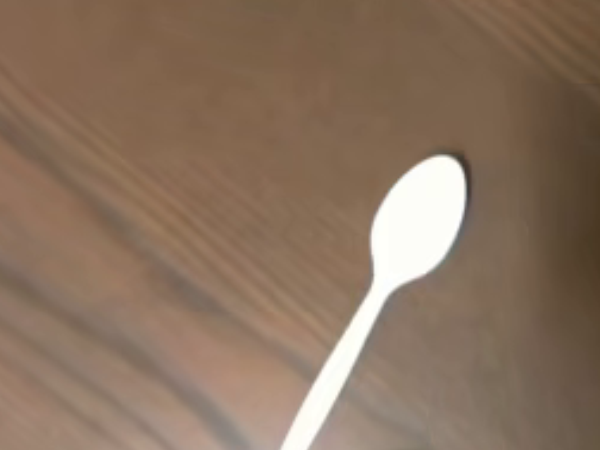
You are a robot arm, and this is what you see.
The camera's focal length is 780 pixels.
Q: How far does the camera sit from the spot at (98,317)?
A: The spot at (98,317) sits about 39.3 centimeters away.
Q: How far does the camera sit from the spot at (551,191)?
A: The spot at (551,191) sits about 37.1 centimeters away.
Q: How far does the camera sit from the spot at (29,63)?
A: The spot at (29,63) sits about 42.9 centimeters away.
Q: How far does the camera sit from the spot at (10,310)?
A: The spot at (10,310) sits about 40.1 centimeters away.
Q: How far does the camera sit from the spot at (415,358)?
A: The spot at (415,358) sits about 36.4 centimeters away.
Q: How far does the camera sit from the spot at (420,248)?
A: The spot at (420,248) sits about 36.9 centimeters away.
